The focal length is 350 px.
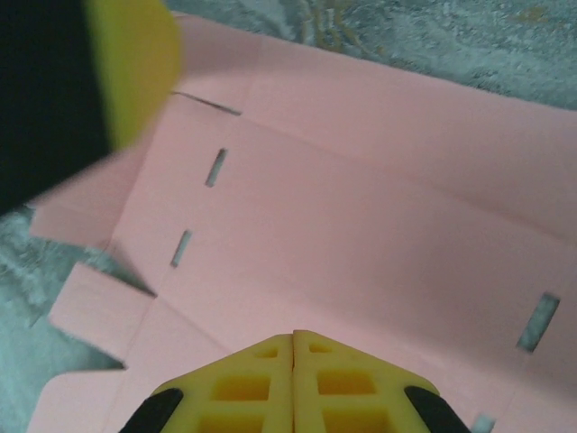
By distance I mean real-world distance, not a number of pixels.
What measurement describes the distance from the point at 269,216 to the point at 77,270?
0.107 m

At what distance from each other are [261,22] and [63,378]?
0.751ft

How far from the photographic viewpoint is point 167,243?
18.5 cm

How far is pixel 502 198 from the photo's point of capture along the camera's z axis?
123mm

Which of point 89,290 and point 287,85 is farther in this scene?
point 89,290

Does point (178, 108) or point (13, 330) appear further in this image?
point (13, 330)

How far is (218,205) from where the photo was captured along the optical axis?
17.4 centimetres

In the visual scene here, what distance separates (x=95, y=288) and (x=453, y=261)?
0.583 feet

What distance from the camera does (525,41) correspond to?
4.96 inches

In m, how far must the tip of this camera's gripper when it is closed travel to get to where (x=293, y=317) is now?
0.058

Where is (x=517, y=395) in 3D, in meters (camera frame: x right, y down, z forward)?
(0.075, 0.059, 0.114)

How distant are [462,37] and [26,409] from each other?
1.009ft

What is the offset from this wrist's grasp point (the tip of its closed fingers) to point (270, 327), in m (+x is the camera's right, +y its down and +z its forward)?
(-0.010, 0.013, 0.061)

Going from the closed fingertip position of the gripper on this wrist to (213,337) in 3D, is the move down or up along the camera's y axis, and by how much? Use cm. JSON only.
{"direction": "down", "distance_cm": 2.2}

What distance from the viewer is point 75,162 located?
6.3 centimetres

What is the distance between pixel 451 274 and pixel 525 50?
0.279 feet

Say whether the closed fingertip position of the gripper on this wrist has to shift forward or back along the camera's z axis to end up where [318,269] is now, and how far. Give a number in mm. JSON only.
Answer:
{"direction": "forward", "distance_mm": 55}

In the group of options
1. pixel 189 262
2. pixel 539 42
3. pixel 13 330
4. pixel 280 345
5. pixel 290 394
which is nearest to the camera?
pixel 290 394

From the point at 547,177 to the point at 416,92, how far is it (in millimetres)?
56

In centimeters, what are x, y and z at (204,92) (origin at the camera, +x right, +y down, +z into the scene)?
(-4.6, -6.6, 18.7)

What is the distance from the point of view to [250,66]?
0.176 m

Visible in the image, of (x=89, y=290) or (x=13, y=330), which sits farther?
(x=13, y=330)

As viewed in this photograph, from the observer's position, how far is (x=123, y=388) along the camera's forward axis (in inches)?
7.31

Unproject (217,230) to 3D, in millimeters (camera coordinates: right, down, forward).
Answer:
(-35, 7, 172)

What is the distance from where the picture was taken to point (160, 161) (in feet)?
0.636

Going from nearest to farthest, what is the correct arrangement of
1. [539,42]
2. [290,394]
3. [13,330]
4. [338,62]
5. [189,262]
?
[290,394] → [539,42] → [338,62] → [189,262] → [13,330]

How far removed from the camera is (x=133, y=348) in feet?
0.608
